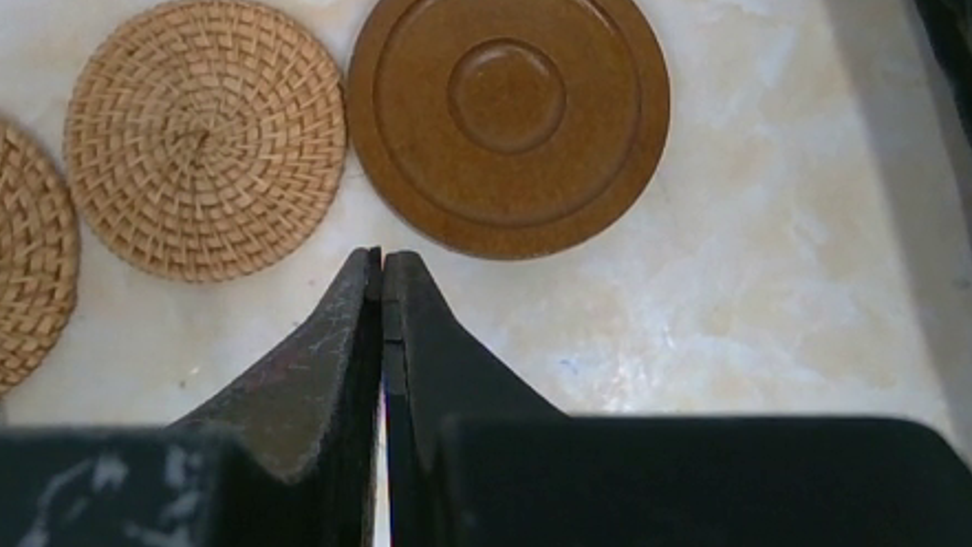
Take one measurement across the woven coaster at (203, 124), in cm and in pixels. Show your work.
Actual size ≈ 9.6 cm
Edges: (65, 140), (344, 140)
Size in pixels = 344 - 65 = 279 px
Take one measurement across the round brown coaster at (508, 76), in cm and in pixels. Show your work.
Actual size ≈ 10.8 cm
Edges: (349, 100), (668, 100)
Size in pixels = 668 - 349 = 319 px
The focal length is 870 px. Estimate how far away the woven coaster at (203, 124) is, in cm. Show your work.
Depth = focal length * actual size / size in pixels = 870 * 9.6 / 279 = 29.9 cm
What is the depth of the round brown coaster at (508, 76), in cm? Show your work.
Depth = focal length * actual size / size in pixels = 870 * 10.8 / 319 = 29.5 cm
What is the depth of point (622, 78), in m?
0.29
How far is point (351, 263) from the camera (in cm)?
13.5
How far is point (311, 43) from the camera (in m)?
0.30
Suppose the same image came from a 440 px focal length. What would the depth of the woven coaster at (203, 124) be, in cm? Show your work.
Depth = focal length * actual size / size in pixels = 440 * 9.6 / 279 = 15.1 cm
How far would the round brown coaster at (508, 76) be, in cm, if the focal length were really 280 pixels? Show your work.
Depth = focal length * actual size / size in pixels = 280 * 10.8 / 319 = 9.5 cm
